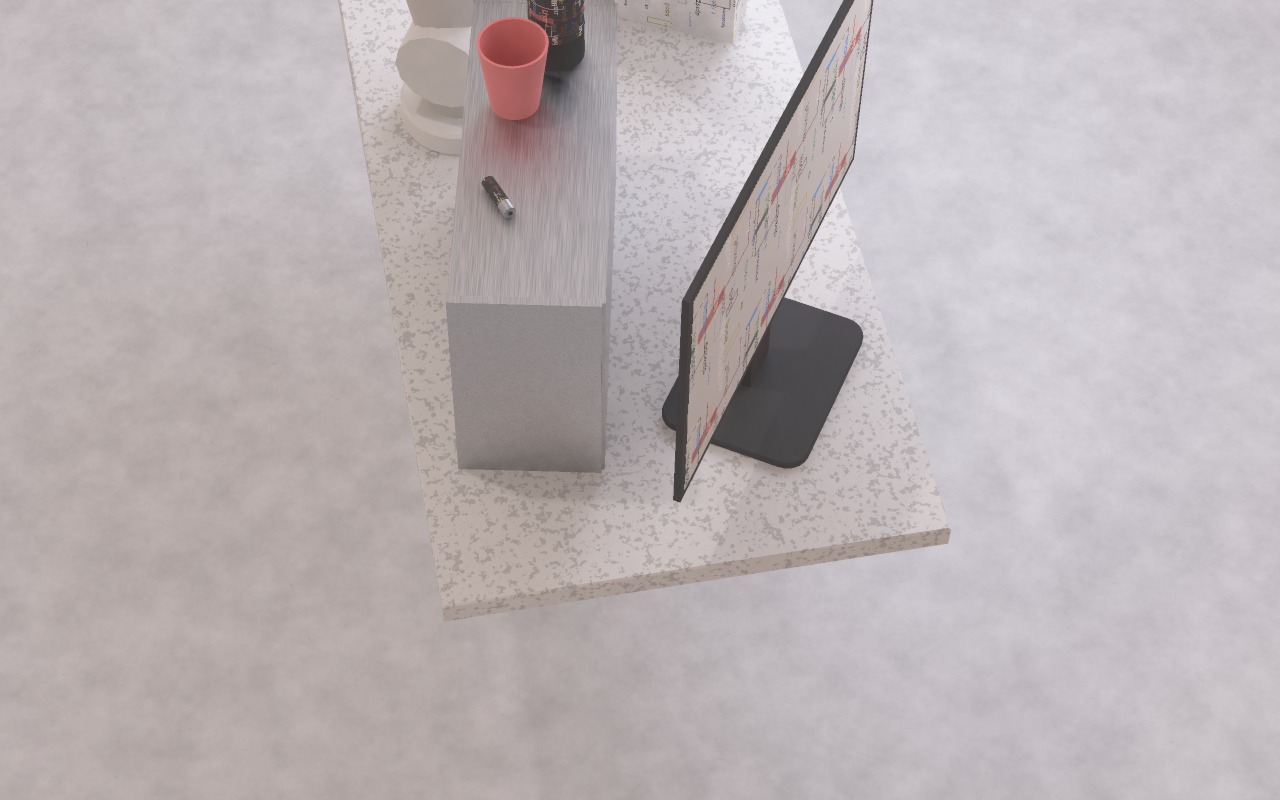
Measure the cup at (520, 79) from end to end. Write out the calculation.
True size ≈ 10.3 cm
Opposite edges: (506, 18), (529, 115)
Apparent size = √((529 − 506)² + (115 − 18)²) = 100 px
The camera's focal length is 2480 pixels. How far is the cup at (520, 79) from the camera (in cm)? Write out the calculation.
Distance = focal length × true size ÷ apparent size = 2480 × 10.3 ÷ 100 = 255.4 cm
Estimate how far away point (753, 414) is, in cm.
270.7
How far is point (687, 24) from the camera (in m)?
3.062
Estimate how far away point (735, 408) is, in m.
2.711
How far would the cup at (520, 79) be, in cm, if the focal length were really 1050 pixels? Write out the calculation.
Distance = focal length × true size ÷ apparent size = 1050 × 10.3 ÷ 100 = 108.2 cm
